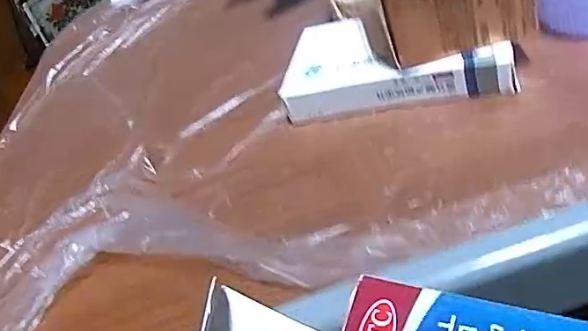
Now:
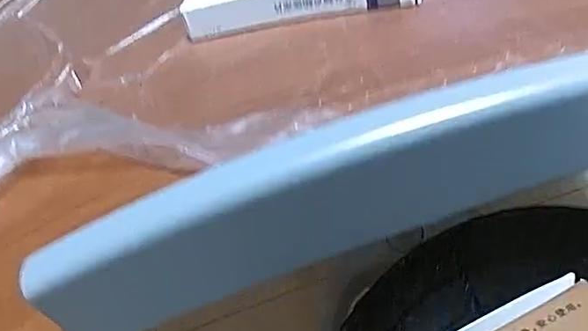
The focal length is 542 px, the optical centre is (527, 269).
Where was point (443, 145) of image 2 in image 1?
[508, 283]
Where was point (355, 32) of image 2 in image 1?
[422, 137]
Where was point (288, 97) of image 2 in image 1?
[361, 209]
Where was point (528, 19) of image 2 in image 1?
out of view
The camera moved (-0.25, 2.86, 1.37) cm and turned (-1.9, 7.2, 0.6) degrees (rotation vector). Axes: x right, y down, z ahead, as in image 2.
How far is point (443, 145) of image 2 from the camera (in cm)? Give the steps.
In image 1: (508, 283)
Lens distortion: small
Without the rotation = (508, 283) rotated by (1.9, -7.2, -0.6) degrees = (439, 266)
Parallax in y = 266 - 145 = 121 px
Pixels from centre = 266 - 269 = -3 px
Depth = (focal length × move down - pixels from centre × move ahead) / parallax = (542 × 2.86 - (-3) × 1.37) / 121 = (1550.12 - (-4.11)) / 121 = 1554.23 / 121 = 12.8 cm
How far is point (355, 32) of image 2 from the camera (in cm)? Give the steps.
In image 1: (422, 137)
Lens distortion: too large to triangulate
Depth ≈ 16.9 cm
